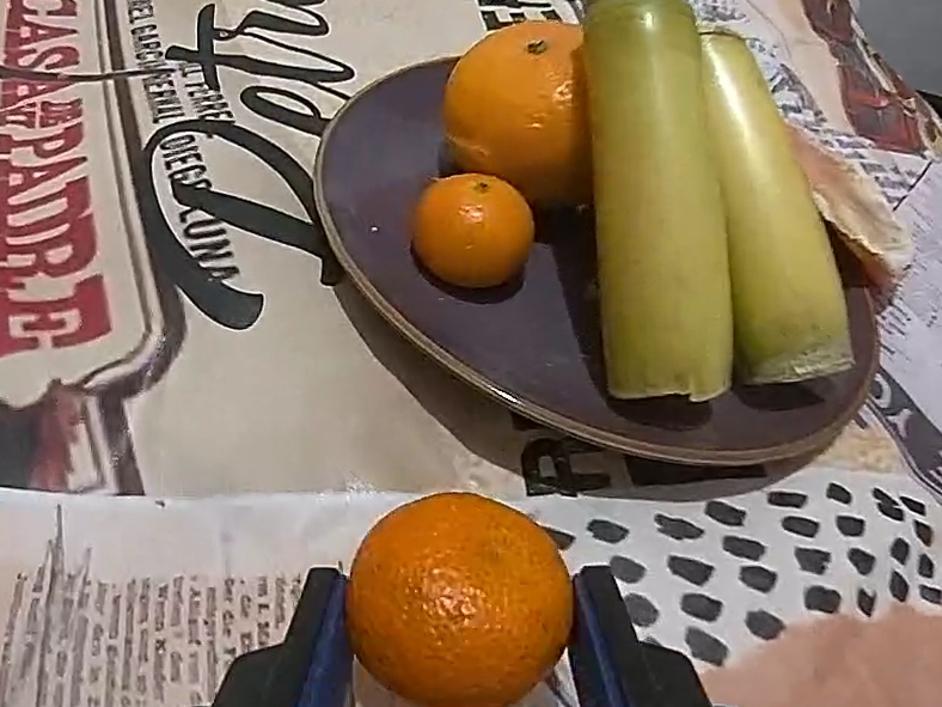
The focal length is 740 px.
the orange @ <459, 610> depth from viewpoint (centimeters):
10.7
the orange @ <459, 610> width estimate (centimeters):
3.6
the dark round plate @ <525, 340> / the orange @ <459, 610> distance (centimeters):
10.7
